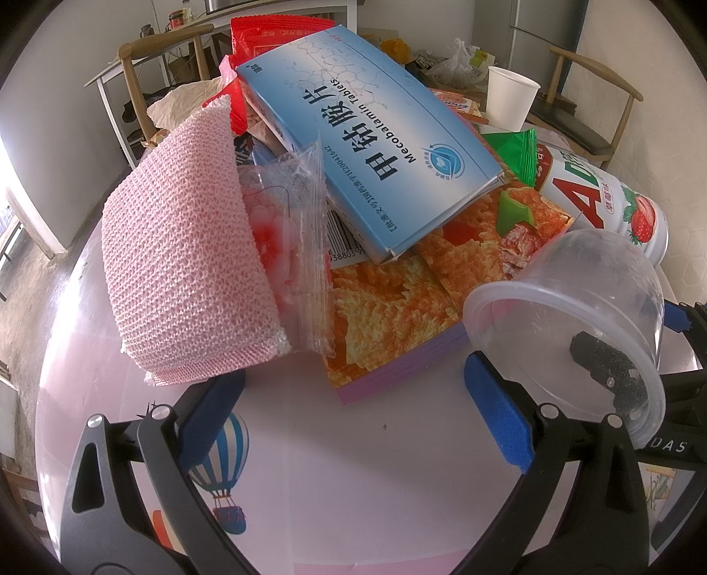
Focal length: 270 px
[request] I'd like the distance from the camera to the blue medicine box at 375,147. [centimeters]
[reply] About 10.3cm.
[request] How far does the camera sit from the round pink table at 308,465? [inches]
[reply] Its depth is about 3.8in.
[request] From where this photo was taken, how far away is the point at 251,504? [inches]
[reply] 3.2in.
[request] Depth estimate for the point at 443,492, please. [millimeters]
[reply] That's 86mm.
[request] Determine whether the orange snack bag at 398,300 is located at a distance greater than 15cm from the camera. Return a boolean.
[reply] false
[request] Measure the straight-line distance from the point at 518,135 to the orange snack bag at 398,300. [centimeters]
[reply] It's about 14.1cm.
